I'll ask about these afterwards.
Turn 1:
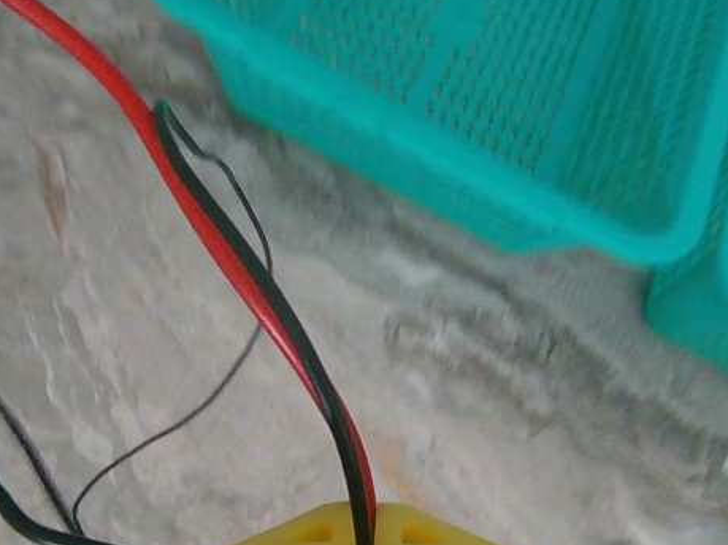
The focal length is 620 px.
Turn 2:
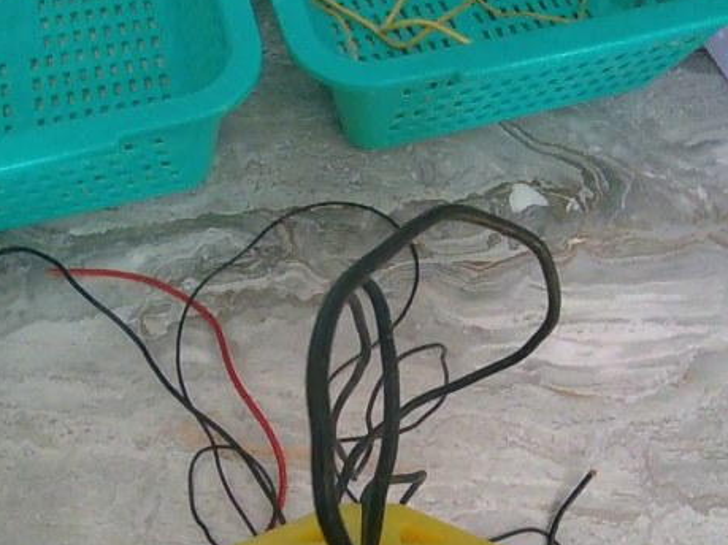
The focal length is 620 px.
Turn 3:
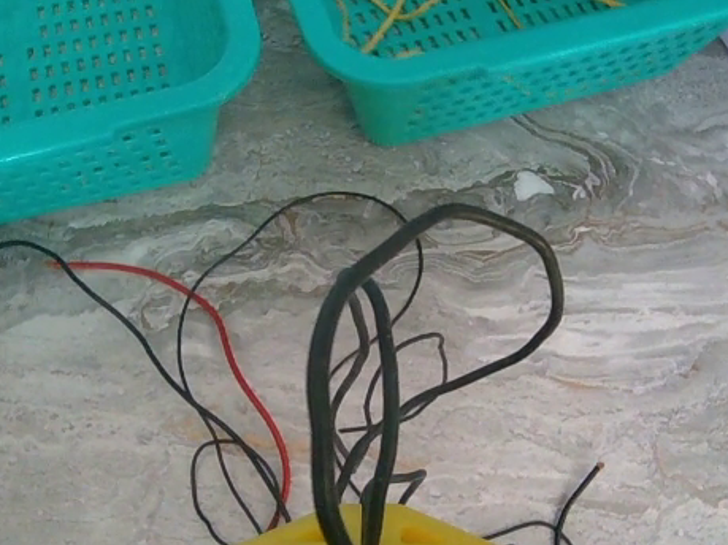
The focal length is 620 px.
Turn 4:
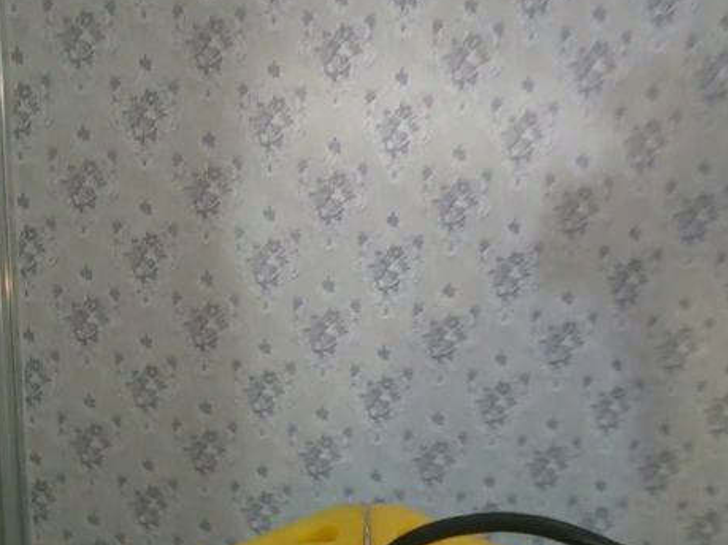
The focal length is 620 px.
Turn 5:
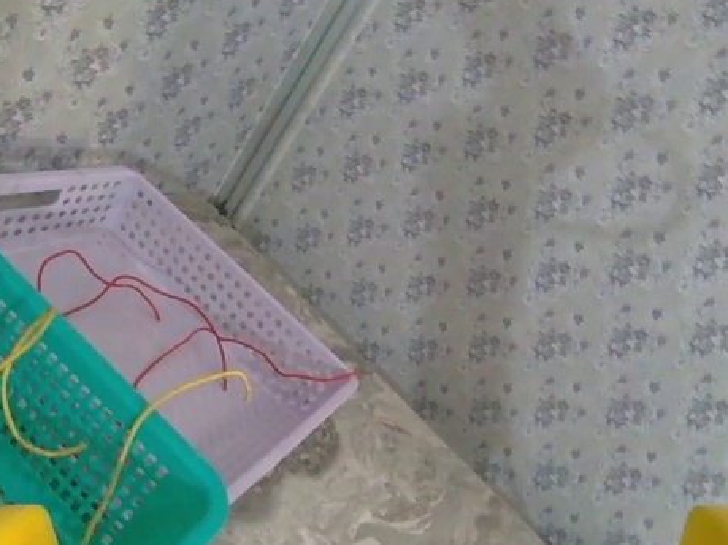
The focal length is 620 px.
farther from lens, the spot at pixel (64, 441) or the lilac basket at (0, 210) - the lilac basket at (0, 210)
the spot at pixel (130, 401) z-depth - 391 millimetres
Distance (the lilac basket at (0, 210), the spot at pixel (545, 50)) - 592 millimetres
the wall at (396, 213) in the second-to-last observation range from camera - 591 millimetres
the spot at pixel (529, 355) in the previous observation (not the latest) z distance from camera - 610 millimetres
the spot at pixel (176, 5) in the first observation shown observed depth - 241 millimetres
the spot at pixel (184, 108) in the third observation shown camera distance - 235 millimetres
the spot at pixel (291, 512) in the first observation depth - 287 millimetres
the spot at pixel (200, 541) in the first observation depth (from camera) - 273 millimetres
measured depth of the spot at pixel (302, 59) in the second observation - 253 millimetres
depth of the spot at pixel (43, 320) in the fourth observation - 597 millimetres
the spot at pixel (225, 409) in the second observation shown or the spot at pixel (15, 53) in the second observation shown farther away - the spot at pixel (15, 53) in the second observation shown
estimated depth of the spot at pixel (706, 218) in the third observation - 346 millimetres
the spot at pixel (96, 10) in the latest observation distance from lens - 566 millimetres
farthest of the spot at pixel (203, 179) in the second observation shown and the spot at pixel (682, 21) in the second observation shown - the spot at pixel (203, 179) in the second observation shown
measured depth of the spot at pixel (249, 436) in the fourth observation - 616 millimetres
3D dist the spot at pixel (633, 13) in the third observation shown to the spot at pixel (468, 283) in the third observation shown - 141 millimetres
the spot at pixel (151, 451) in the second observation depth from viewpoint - 288 millimetres
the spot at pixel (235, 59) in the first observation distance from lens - 278 millimetres
